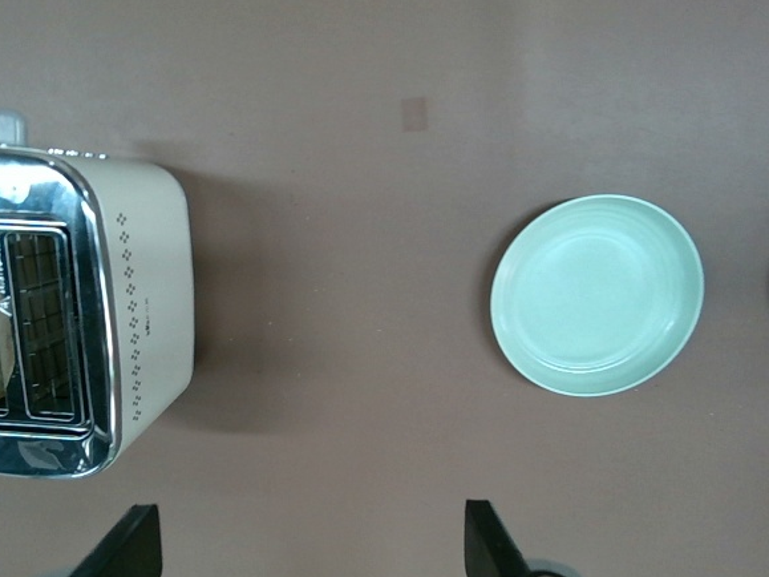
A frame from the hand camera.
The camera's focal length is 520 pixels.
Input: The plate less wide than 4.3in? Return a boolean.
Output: false
